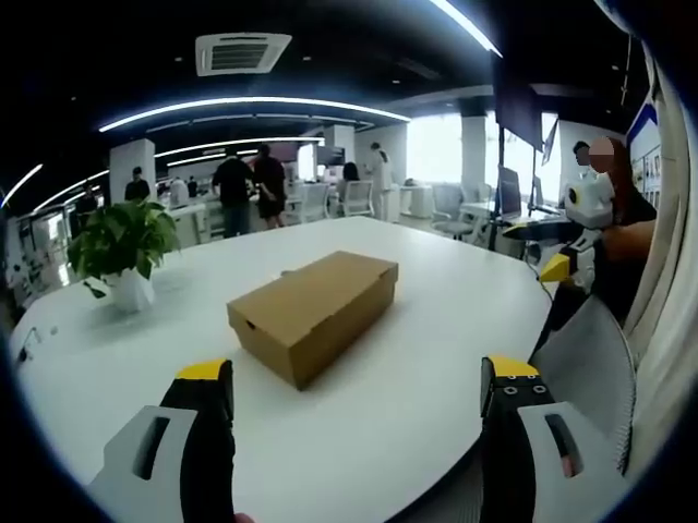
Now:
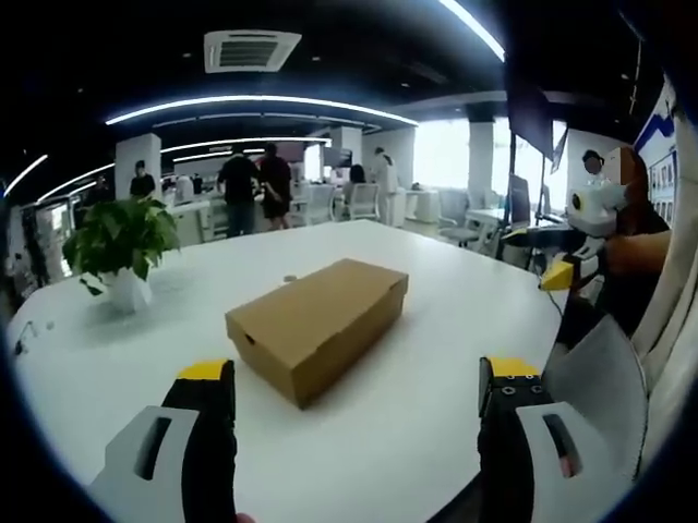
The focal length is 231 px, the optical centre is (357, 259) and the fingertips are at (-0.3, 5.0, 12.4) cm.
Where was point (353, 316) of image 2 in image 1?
[345, 301]
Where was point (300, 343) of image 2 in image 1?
[296, 326]
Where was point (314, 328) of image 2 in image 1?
[309, 312]
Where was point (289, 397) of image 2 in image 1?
[287, 378]
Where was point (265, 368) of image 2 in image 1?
[264, 353]
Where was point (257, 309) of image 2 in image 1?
[256, 299]
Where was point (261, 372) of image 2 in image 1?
[260, 357]
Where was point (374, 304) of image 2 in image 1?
[365, 290]
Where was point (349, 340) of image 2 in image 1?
[342, 324]
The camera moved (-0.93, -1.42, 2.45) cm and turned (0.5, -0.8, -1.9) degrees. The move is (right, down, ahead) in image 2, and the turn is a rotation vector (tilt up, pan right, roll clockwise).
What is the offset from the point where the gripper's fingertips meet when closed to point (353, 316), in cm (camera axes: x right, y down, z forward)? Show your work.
In image 1: (345, 301)
Lens distortion: too large to triangulate
Depth ≈ 31.0 cm
Right of the camera ≈ -0.5 cm
Down from the camera ≈ 7.8 cm
From the fingertips = (right, down, depth) − fingertips = (-0.5, 7.8, 31.0) − (-0.3, 5.0, 12.4) = (-0.2, 2.8, 18.6) cm
Would the fingertips close on that exact spot? no
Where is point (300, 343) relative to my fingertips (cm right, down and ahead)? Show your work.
In image 1: (296, 326)
Lens distortion: too large to triangulate
Depth ≈ 25.2 cm
Right of the camera ≈ -6.7 cm
Down from the camera ≈ 9.8 cm
From the fingertips = (right, down, depth) − fingertips = (-6.7, 9.8, 25.2) − (-0.3, 5.0, 12.4) = (-6.4, 4.8, 12.8) cm
Would the fingertips close on that exact spot? no
